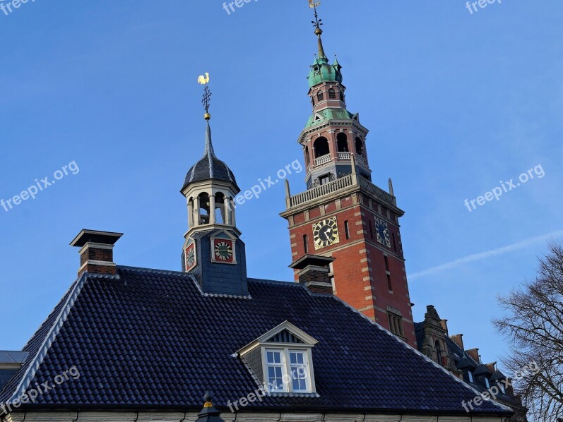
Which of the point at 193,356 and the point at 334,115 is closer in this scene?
the point at 193,356

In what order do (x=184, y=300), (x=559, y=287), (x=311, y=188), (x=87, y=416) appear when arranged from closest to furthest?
(x=87, y=416)
(x=184, y=300)
(x=559, y=287)
(x=311, y=188)

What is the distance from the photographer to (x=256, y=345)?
79.8 feet

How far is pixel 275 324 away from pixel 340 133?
129 feet

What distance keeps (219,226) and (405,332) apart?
31.7 m

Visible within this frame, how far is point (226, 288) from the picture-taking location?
2820cm

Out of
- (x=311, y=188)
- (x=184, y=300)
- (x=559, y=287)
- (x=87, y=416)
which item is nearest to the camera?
(x=87, y=416)

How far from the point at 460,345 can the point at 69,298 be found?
2411 inches

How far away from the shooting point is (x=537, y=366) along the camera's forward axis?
1196 inches

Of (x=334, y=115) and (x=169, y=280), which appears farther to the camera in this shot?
(x=334, y=115)

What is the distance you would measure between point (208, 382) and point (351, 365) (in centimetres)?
561

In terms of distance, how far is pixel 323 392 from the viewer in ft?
80.4

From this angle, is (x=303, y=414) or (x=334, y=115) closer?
(x=303, y=414)

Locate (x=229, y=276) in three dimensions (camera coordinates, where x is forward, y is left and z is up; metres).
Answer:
(28.56, 1.91, -2.42)

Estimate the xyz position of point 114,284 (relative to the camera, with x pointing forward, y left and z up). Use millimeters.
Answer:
(26128, 5682, -2505)

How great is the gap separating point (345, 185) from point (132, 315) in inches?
1459

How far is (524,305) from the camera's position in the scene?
32120 mm

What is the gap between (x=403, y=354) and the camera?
28.3 metres

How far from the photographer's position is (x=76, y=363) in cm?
2210

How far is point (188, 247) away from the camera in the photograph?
1177 inches

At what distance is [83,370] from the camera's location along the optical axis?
21.9 meters

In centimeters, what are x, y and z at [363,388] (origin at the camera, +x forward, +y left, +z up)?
(2534, -270, -585)

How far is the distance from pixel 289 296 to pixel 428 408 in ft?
23.0
